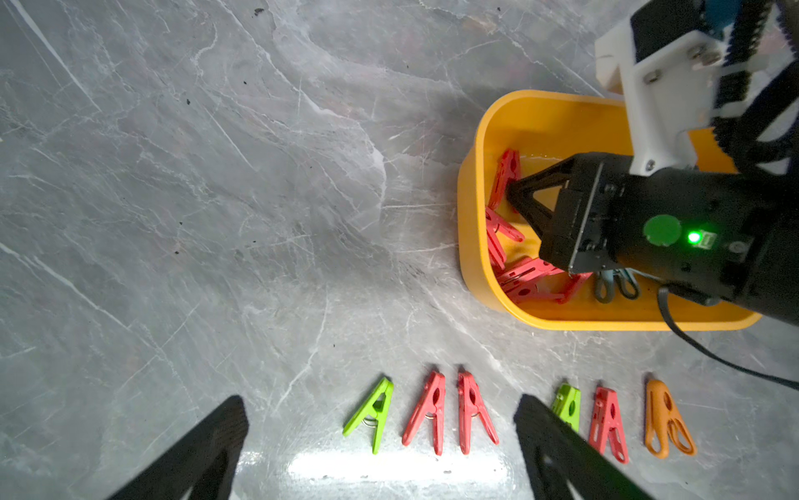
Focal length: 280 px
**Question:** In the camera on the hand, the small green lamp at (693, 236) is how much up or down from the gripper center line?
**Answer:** For the arm to point straight at the small green lamp at (693, 236), its up/down shift in the gripper's own frame is 0.040 metres up.

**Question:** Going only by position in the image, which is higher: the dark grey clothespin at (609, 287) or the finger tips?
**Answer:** The dark grey clothespin at (609, 287) is higher in the image.

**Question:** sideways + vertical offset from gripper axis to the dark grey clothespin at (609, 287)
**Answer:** In gripper coordinates, pointing the fingers straight at the dark grey clothespin at (609, 287) calls for a shift of 0.197 metres right and 0.050 metres down.

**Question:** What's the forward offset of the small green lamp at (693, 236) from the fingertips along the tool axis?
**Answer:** Measured along the approach axis, the fingertips are short of the small green lamp at (693, 236) by 0.045 metres.

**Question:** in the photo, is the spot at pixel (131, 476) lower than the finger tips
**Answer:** Yes.

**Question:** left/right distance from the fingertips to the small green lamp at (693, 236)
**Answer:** The side offset from the fingertips to the small green lamp at (693, 236) works out to 0.130 metres right.

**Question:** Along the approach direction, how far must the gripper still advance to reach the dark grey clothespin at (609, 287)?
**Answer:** Along the tool axis, the dark grey clothespin at (609, 287) sits beyond the tool tip by 0.144 metres.

